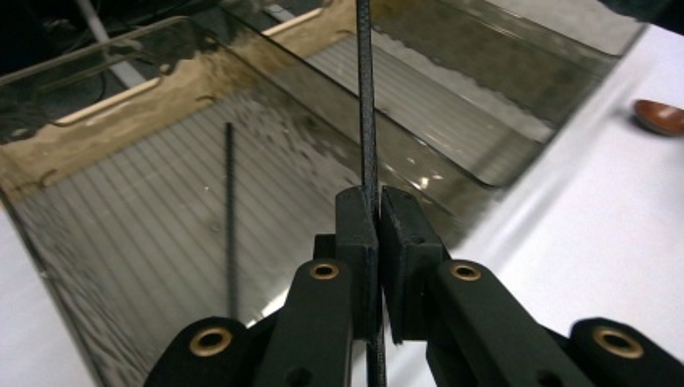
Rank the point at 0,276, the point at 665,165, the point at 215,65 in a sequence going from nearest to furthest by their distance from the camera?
1. the point at 0,276
2. the point at 215,65
3. the point at 665,165

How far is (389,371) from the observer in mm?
200

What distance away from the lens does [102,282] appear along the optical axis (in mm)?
222

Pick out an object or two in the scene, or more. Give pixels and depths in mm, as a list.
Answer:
- stick (367, 113): 112 mm

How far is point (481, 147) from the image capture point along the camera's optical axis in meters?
0.30

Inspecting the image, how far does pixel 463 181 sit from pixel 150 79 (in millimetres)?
250

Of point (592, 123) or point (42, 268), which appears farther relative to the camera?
point (592, 123)

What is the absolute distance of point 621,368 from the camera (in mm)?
50

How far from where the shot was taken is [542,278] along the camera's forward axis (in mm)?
240

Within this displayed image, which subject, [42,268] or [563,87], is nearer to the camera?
[42,268]

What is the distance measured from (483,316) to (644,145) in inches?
14.54

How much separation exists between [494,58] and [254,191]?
0.24 metres

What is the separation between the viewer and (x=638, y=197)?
11.24 inches

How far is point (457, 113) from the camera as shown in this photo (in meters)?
0.33

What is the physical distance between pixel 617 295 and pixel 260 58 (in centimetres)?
30.9

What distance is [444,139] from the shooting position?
1.019 ft

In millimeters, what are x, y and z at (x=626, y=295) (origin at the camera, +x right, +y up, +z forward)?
(193, -69, 235)

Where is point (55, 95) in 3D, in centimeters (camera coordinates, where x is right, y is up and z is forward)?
(-20.0, 6.9, 24.2)
